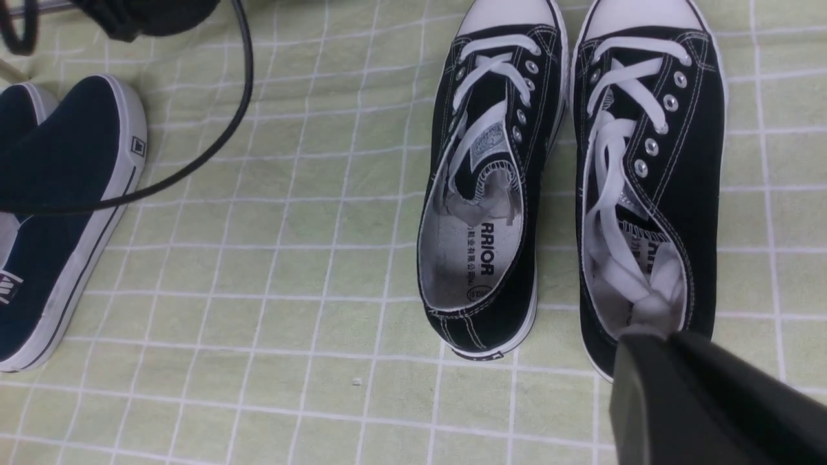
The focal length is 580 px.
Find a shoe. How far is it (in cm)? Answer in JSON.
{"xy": [501, 94], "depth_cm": 34.9}
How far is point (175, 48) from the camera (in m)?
0.580
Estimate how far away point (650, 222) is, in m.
0.333
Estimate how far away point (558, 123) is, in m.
0.400
